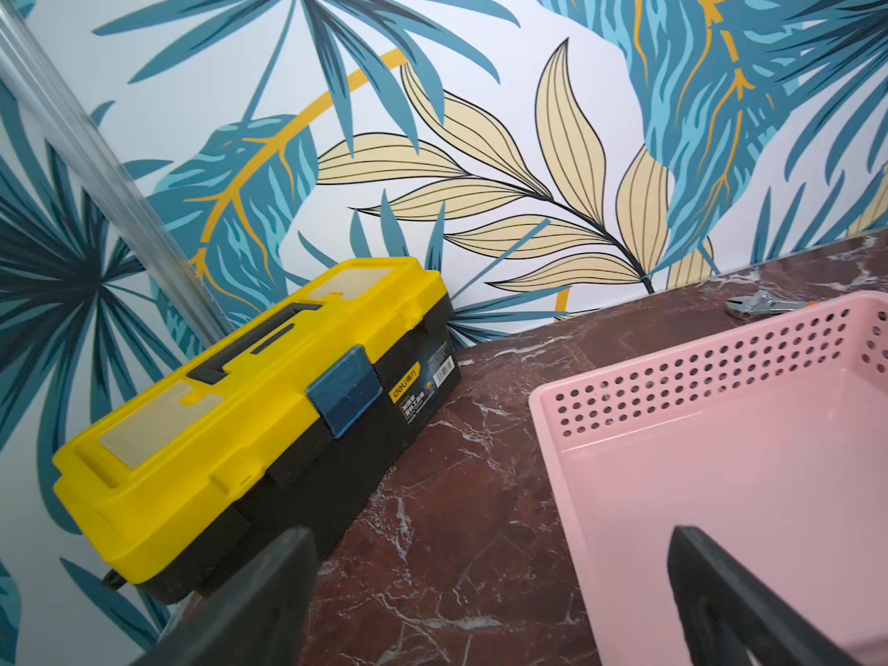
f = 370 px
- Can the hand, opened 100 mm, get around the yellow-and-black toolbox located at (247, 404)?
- No.
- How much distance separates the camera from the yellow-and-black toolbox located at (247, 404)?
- 0.29 m.
